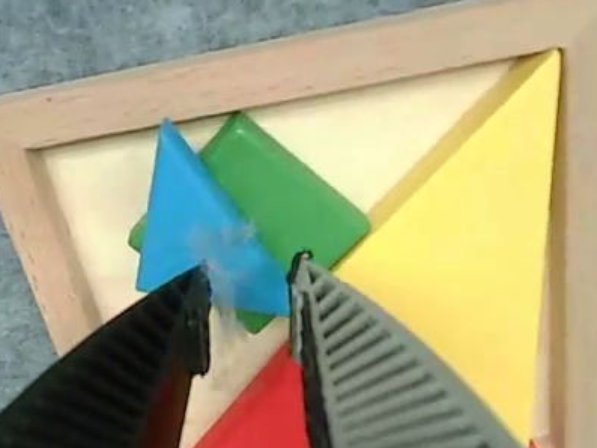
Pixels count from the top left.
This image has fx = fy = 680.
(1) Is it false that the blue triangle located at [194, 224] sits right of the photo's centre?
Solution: Yes
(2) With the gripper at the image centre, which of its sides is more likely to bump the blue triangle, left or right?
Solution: Left
